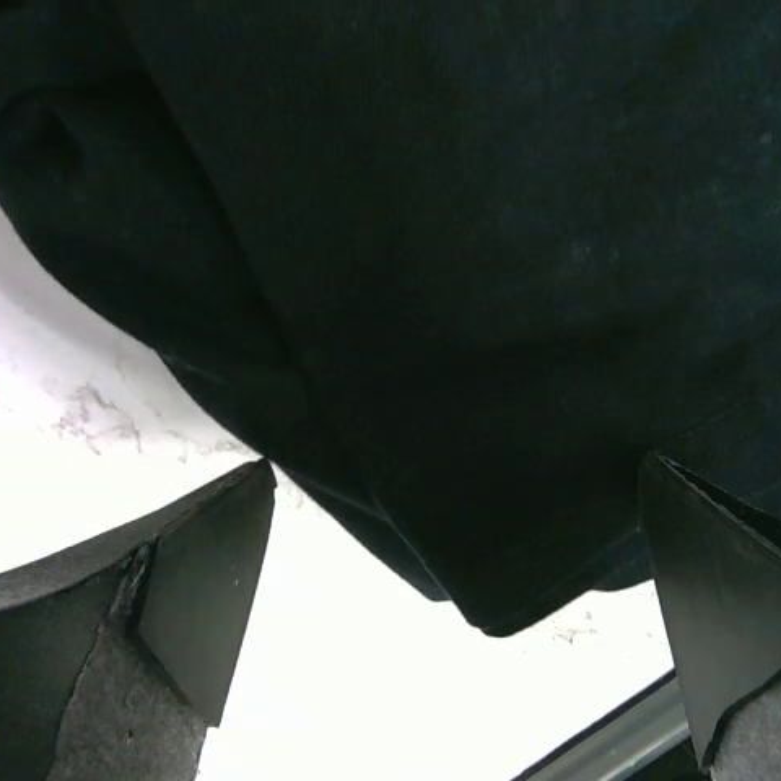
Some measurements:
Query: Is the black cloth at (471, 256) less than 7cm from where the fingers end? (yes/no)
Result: Yes
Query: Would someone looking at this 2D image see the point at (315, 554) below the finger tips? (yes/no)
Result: Yes
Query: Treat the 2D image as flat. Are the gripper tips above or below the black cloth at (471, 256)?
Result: Below
